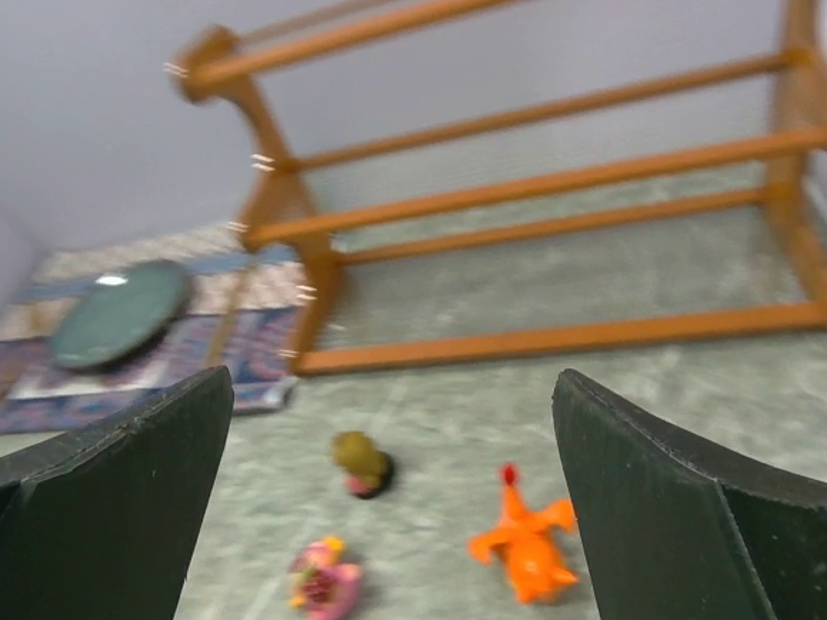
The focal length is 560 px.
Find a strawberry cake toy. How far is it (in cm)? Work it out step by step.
Pixel: (326, 585)
Edges: (298, 556), (352, 609)
Size in pixels = √((352 - 298)² + (609 - 556)²) = 76 px
True size ≈ 5.6 cm
Distance = focal length × true size / size in pixels = 560 × 5.6 / 76 = 41.3 cm
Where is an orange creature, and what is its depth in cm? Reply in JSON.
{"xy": [537, 572], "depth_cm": 35.5}
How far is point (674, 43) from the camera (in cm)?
65.0
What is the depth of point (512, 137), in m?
0.752
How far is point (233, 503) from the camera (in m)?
0.509
